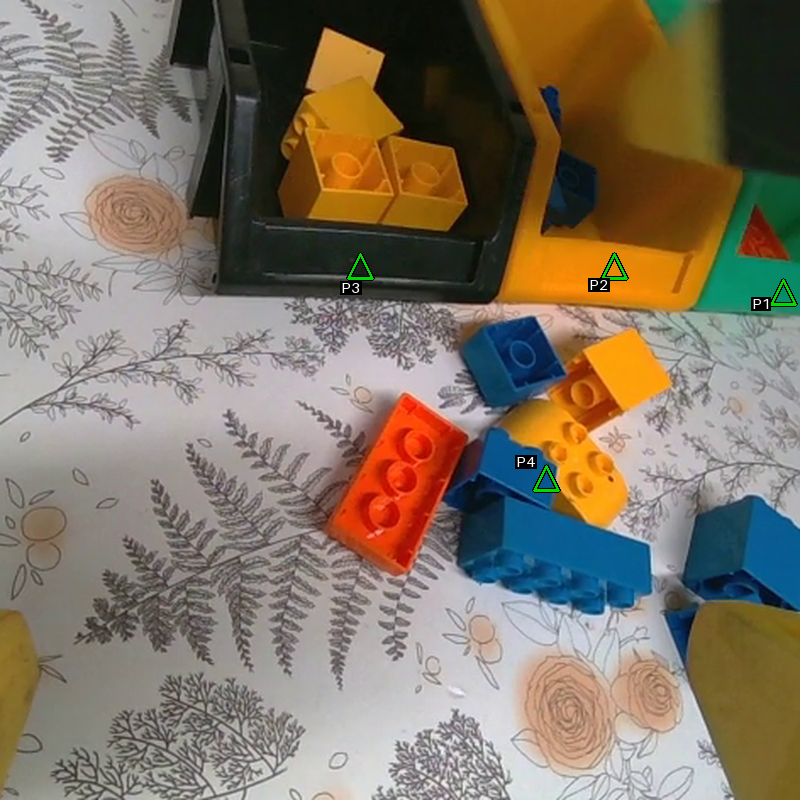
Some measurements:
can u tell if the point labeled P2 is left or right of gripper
Confirmed: right.
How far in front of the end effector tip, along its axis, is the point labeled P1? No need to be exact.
The point labeled P1 is 273 millimeters ahead.
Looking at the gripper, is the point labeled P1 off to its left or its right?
Easy: right.
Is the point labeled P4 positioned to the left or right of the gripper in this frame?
Right, as far as I can tell.
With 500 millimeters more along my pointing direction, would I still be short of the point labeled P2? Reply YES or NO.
NO
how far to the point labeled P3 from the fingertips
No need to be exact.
About 178 millimeters.
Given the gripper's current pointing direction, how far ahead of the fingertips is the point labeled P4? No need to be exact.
Approximately 137 millimeters.
